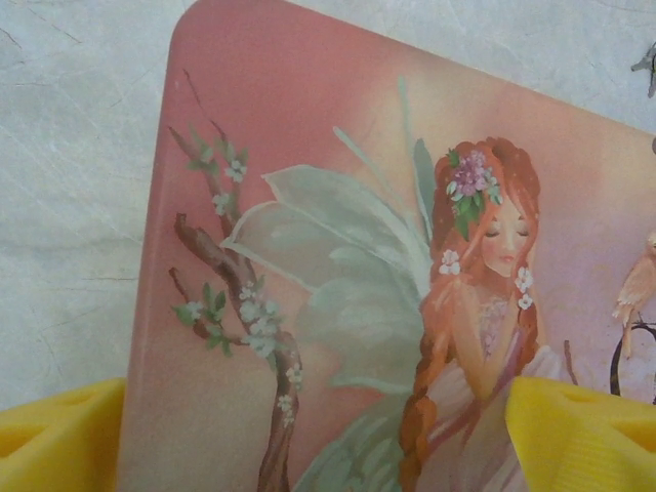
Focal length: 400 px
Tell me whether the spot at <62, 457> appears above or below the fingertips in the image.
Below.
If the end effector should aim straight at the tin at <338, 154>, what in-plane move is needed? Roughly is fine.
Right 0 inches, up 2 inches.
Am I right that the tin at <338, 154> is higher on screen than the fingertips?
Yes.
